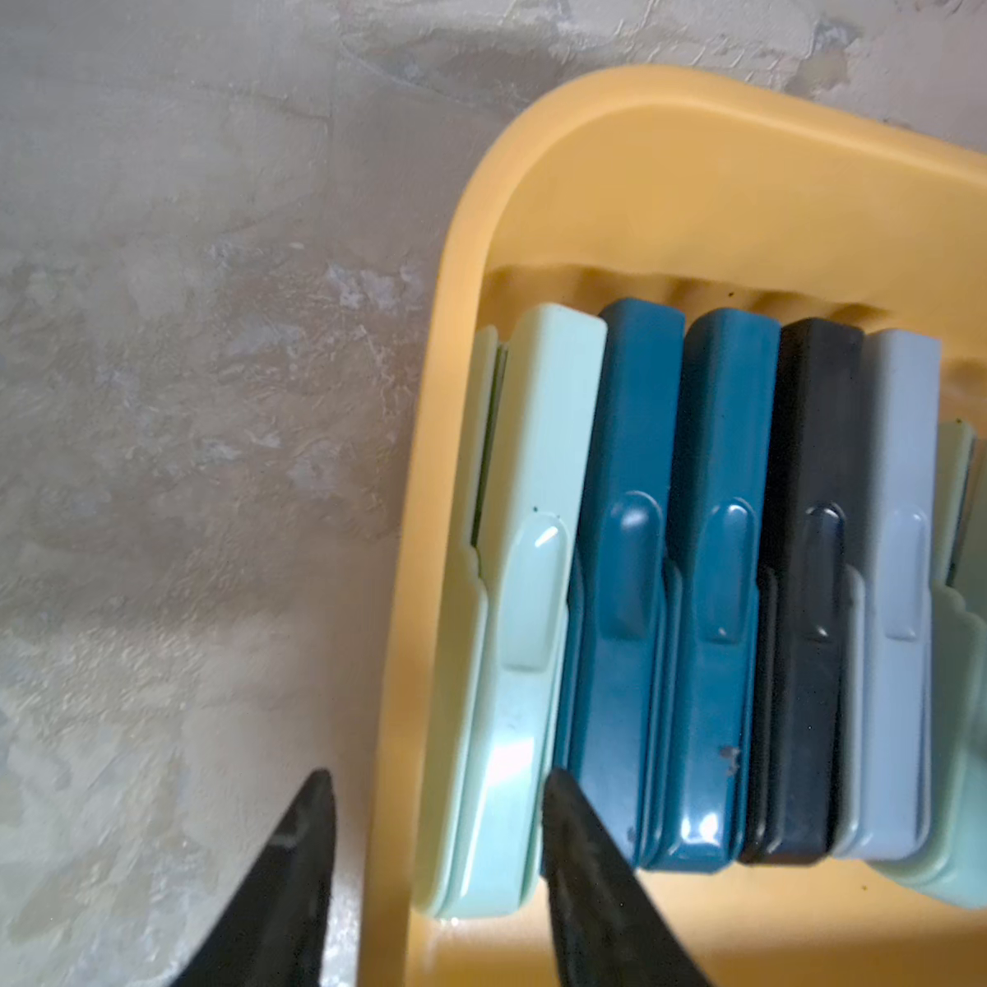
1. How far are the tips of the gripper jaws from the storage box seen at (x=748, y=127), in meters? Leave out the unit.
0.130
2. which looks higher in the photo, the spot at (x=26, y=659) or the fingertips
the spot at (x=26, y=659)
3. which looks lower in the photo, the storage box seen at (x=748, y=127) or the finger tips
the finger tips
